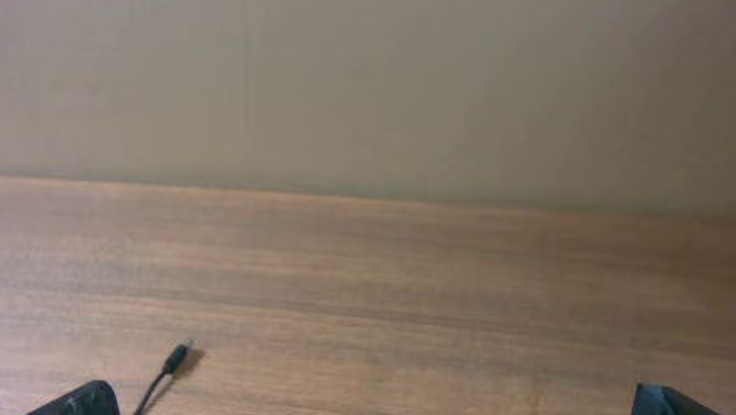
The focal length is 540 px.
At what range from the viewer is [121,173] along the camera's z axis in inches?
26.93

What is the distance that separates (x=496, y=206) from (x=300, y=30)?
0.293 metres

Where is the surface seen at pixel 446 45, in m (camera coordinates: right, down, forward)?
(0.084, -0.171, 0.568)

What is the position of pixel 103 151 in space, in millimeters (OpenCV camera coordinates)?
(-328, -69, 674)

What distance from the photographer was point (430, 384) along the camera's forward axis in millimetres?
358

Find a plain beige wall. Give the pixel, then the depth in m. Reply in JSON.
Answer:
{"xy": [388, 50], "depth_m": 0.578}

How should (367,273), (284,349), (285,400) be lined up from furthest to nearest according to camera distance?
(367,273) → (284,349) → (285,400)

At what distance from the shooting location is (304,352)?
386 mm

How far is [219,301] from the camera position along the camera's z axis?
44.4 centimetres

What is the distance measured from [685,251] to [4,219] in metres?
0.703

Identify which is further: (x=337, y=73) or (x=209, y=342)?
(x=337, y=73)

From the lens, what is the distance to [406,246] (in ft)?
1.732

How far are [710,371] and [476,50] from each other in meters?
0.366

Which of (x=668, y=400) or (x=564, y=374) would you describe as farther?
(x=564, y=374)

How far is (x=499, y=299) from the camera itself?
0.447 m

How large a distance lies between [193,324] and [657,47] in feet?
1.687

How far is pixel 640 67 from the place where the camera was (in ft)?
1.803

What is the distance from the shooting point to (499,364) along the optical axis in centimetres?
37.5
